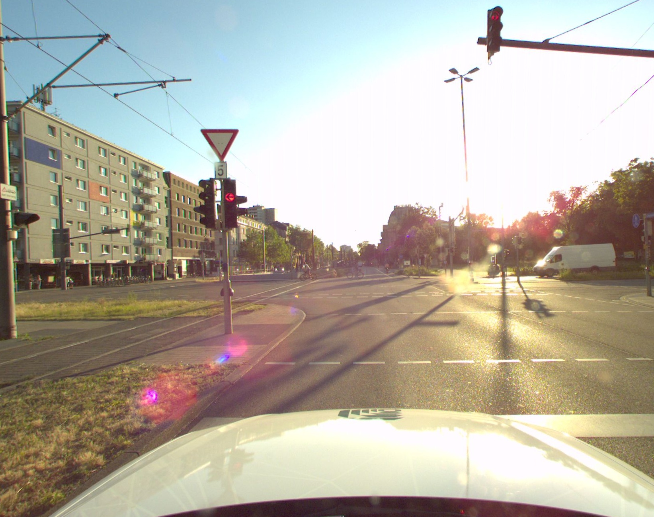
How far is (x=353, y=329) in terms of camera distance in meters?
9.11

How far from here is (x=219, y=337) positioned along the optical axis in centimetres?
866

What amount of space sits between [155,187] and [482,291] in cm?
6871

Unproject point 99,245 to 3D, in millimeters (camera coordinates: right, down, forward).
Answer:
(-31888, -1759, 58382)

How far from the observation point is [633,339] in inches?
270

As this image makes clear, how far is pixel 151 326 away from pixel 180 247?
244 feet

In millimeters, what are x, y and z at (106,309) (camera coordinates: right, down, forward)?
(-7819, 1817, 14773)

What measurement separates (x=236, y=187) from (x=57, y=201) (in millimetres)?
53142

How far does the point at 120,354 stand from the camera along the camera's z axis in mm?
7507

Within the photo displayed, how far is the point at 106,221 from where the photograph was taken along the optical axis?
60237 millimetres

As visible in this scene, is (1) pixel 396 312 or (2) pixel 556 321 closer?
(2) pixel 556 321

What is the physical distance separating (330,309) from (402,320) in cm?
336

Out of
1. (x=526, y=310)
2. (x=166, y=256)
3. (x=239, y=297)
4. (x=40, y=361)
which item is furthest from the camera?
(x=166, y=256)

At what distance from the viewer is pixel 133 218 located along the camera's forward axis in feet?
219

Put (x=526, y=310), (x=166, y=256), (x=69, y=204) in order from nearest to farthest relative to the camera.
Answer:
1. (x=526, y=310)
2. (x=69, y=204)
3. (x=166, y=256)

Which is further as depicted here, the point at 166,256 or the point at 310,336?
the point at 166,256

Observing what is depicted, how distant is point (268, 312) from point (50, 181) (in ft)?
166

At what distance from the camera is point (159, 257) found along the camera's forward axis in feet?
241

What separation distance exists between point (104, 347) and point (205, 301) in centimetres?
962

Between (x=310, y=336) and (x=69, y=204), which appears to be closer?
(x=310, y=336)

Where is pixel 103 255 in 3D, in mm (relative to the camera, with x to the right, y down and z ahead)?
(-31699, -329, 59089)

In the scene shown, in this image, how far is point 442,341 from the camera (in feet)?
23.8

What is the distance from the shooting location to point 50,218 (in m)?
50.3
